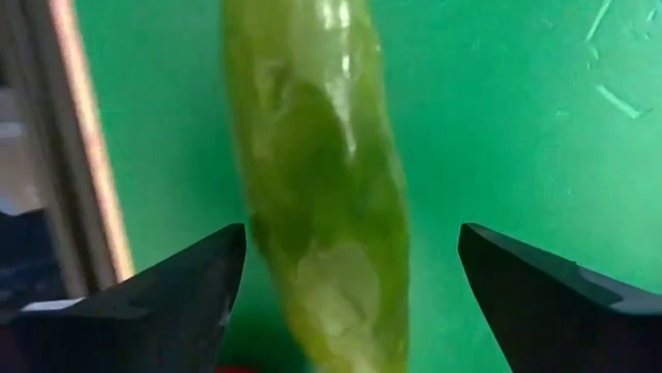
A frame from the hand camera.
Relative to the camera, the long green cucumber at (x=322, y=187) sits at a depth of 3.9 inches.
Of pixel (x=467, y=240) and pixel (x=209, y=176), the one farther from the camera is pixel (x=209, y=176).
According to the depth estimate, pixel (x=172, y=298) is 2.5 inches from the camera.
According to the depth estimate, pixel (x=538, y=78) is 4.7 inches from the camera.
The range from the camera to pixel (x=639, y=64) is 4.7 inches.
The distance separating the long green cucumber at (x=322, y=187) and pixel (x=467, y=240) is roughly 1.9 inches.
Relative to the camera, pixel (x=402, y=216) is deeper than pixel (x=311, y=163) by 0.9 inches.
